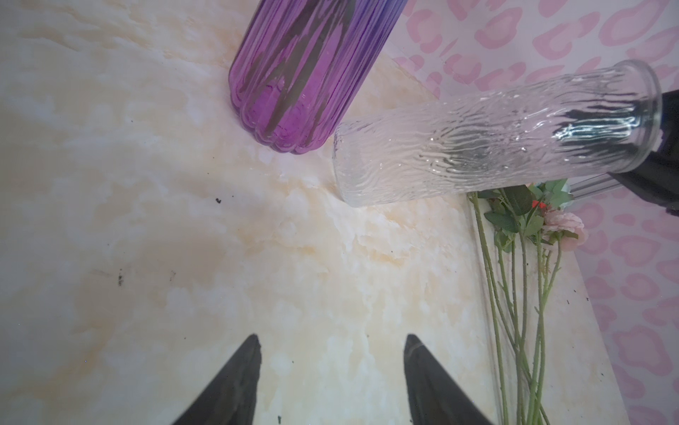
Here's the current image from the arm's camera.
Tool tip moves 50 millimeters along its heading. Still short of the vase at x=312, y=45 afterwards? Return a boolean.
true
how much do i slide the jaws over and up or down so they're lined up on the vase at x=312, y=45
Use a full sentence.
Centering the claw on the vase at x=312, y=45 means moving it 10 millimeters to the left and 110 millimeters up.
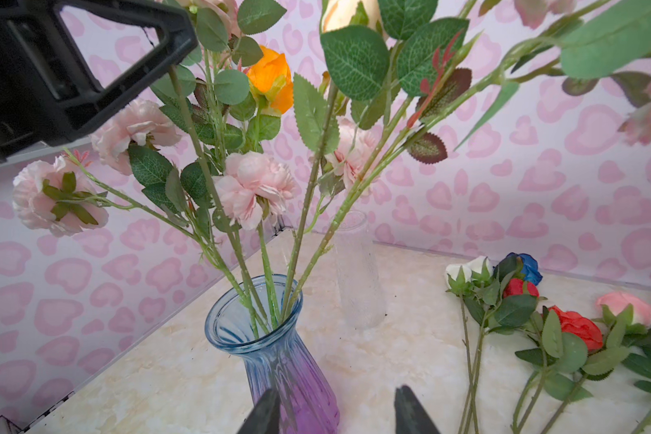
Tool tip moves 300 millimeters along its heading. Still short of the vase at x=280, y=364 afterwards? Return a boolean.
false
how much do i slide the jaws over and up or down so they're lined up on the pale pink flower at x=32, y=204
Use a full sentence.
Centering the claw on the pale pink flower at x=32, y=204 means moving it 287 millimeters to the left and 0 millimeters up.
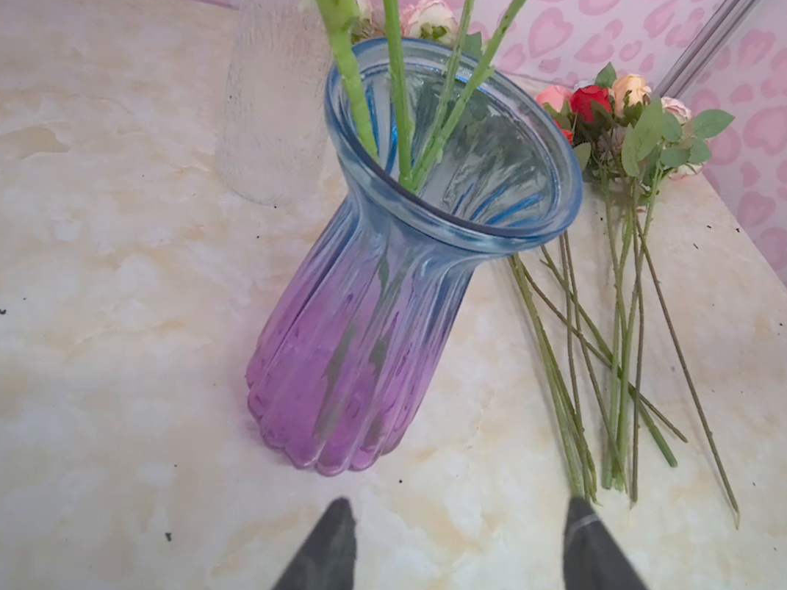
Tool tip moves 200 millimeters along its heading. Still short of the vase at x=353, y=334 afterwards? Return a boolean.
false
